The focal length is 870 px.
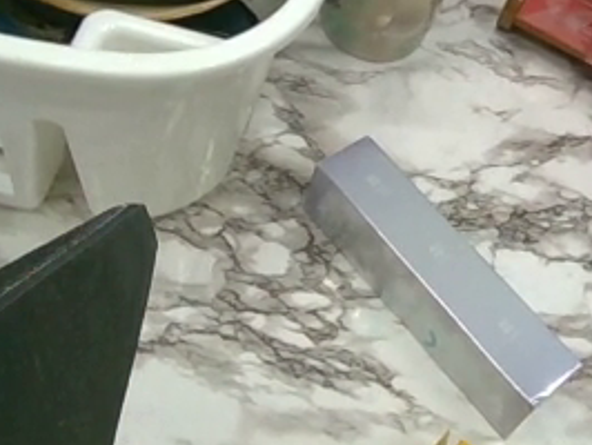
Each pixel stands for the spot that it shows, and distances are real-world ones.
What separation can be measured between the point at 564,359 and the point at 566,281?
0.286 feet

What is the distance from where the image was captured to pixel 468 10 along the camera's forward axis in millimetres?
615

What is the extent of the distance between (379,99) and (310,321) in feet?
0.537

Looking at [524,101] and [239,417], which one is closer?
[239,417]

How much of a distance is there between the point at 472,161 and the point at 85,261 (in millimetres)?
442

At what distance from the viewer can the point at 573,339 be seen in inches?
19.16

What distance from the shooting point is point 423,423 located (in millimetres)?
450

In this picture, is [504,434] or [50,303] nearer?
[50,303]

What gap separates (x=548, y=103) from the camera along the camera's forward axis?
57.8cm

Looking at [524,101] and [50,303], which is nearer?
[50,303]

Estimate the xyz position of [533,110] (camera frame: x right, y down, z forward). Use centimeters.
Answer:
(16.1, -7.6, 57.4)

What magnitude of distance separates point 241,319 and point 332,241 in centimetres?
6.9

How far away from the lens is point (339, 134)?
1.768 ft

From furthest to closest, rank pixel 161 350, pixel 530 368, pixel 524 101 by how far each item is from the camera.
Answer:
pixel 524 101 → pixel 161 350 → pixel 530 368

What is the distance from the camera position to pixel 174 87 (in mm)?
347

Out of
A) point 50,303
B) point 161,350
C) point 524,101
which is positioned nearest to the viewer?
point 50,303

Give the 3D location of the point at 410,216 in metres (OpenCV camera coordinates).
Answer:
(0.061, -0.003, 0.462)

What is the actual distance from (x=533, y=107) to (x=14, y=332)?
1.685 feet

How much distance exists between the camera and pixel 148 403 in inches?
17.29

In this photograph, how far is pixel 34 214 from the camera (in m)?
0.482

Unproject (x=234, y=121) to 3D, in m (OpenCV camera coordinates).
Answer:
(-0.029, -0.049, 0.427)

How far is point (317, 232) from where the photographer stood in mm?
501

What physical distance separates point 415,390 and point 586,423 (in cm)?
9.4
